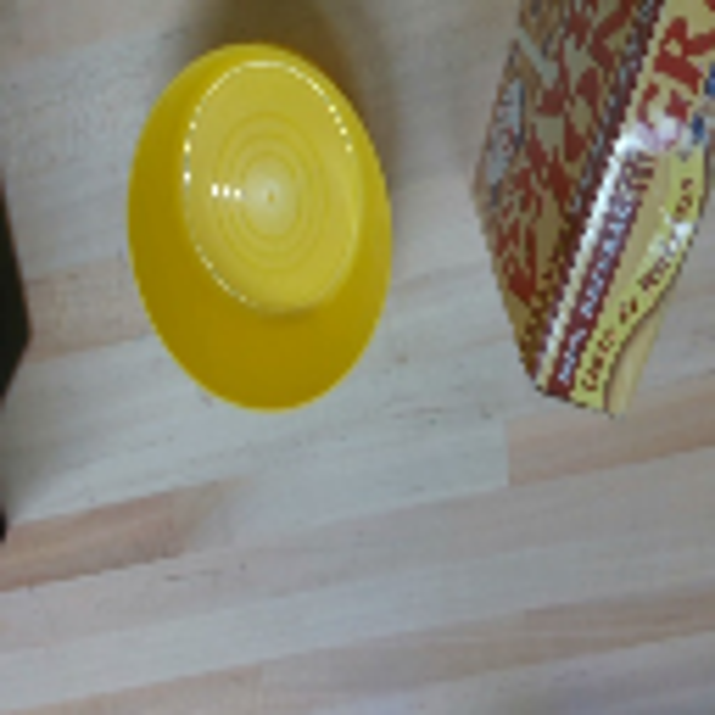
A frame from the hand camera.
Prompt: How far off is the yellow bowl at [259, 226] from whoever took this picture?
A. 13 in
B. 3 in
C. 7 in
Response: A.

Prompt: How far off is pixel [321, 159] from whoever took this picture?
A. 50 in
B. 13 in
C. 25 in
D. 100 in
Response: B.

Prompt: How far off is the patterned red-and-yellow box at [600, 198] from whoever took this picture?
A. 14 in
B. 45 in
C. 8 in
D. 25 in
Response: C.

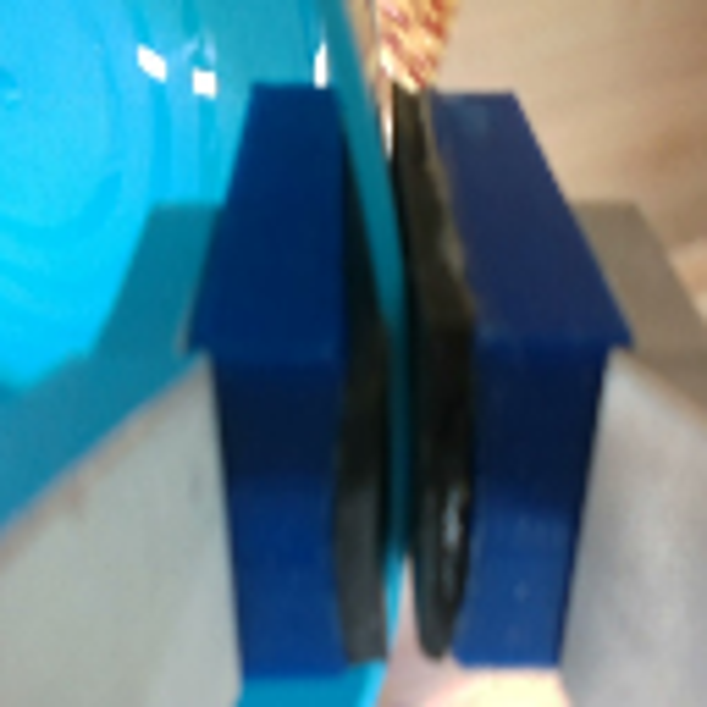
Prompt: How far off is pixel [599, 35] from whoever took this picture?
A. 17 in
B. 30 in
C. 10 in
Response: A.

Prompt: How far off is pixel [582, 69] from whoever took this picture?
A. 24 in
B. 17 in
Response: B.

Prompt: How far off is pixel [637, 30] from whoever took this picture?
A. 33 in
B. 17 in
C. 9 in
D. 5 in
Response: B.

